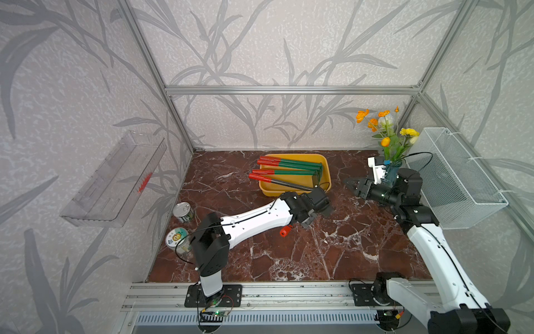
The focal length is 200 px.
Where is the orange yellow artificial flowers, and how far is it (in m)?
(395, 142), 0.890 m
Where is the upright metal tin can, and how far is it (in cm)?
(182, 210), 91.5 cm
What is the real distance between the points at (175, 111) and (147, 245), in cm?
63.4
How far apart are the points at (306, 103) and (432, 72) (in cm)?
55.5
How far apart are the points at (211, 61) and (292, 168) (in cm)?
62.1
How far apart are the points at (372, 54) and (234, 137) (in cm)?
81.1
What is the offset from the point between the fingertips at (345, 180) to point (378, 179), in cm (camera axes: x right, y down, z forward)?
8.3, -0.9, -7.1
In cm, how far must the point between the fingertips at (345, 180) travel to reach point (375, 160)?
12.3
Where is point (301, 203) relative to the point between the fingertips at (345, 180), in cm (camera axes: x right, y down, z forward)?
-17.6, 5.2, -16.6
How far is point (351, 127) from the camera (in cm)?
116.9
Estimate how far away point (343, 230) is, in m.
0.920
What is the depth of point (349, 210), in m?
0.981
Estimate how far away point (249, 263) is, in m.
0.828
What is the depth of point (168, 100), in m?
0.977
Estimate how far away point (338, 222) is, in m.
0.943
